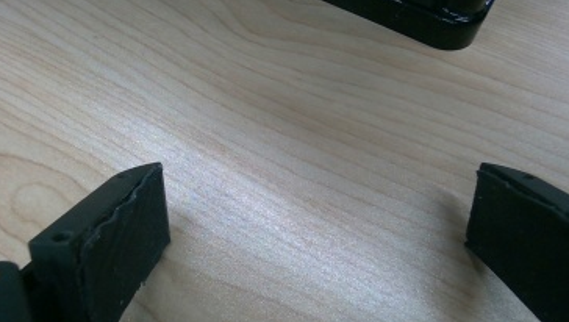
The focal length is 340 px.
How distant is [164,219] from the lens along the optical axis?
0.284 feet

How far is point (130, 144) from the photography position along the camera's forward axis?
0.372 ft

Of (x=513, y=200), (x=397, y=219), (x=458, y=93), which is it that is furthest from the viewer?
(x=458, y=93)

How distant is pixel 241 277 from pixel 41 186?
2.76 inches

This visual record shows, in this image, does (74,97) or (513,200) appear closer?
(513,200)

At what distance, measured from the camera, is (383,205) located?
0.10m

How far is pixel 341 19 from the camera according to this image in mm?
138

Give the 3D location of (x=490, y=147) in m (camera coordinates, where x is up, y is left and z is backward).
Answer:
(0.004, -0.068, -0.110)

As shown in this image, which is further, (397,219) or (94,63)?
(94,63)

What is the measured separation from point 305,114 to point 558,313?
83 millimetres

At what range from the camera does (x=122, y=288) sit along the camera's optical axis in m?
0.07

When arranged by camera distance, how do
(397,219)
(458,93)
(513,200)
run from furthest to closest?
1. (458,93)
2. (397,219)
3. (513,200)

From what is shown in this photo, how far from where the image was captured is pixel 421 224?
3.90 inches

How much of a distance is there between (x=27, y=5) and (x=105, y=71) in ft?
0.19

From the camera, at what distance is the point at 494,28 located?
0.443 feet

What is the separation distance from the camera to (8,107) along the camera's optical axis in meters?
0.12

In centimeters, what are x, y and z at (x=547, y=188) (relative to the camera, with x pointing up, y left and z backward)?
(-0.6, -5.4, -6.9)

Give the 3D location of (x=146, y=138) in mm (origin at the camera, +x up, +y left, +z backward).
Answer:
(8, 46, -114)

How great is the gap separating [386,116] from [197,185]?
67 mm

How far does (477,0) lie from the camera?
0.12 m

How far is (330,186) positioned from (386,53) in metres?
0.06

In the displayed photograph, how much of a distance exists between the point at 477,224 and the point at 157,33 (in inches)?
5.15
